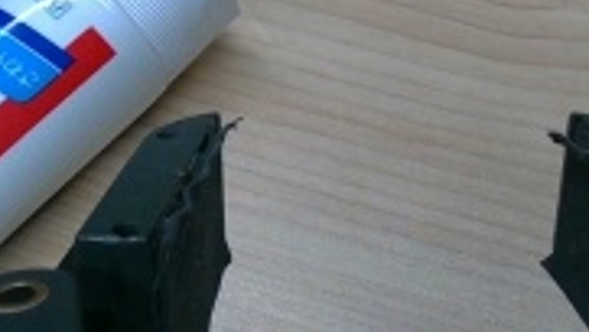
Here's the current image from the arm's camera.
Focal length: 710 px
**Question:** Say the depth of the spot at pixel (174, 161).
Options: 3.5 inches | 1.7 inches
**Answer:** 3.5 inches

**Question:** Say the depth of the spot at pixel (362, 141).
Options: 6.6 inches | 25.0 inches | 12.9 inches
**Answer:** 6.6 inches

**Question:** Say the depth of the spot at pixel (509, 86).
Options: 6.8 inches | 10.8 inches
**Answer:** 6.8 inches

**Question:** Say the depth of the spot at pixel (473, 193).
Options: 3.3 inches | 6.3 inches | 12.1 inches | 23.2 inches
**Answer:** 6.3 inches

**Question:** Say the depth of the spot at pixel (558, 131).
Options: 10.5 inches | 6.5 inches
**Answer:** 6.5 inches

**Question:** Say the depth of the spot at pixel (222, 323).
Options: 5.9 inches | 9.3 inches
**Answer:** 5.9 inches

